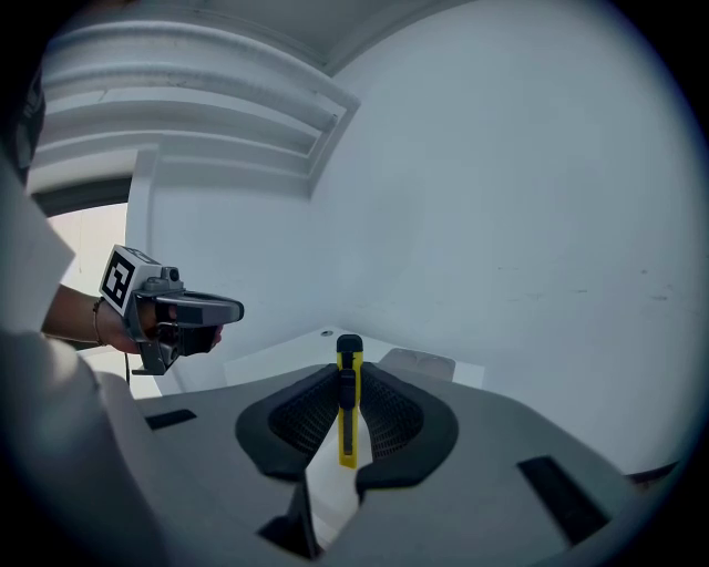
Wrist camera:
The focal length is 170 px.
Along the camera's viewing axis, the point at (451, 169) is 485 mm out.
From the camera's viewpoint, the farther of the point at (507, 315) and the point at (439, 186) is the point at (439, 186).
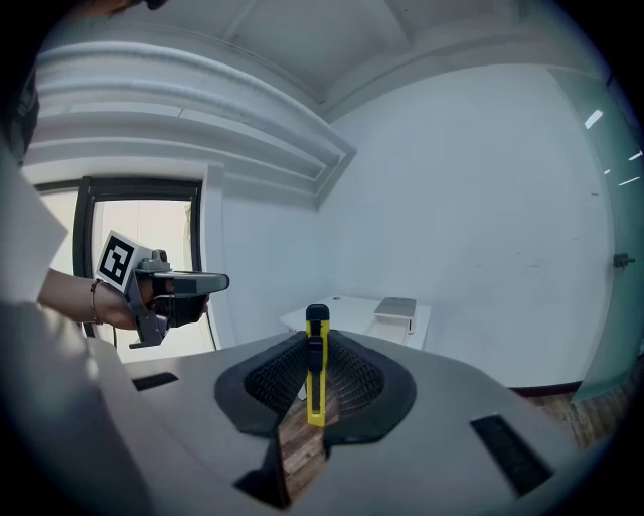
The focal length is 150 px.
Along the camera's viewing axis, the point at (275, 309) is 1158 mm out.
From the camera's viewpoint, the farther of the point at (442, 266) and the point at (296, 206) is the point at (296, 206).
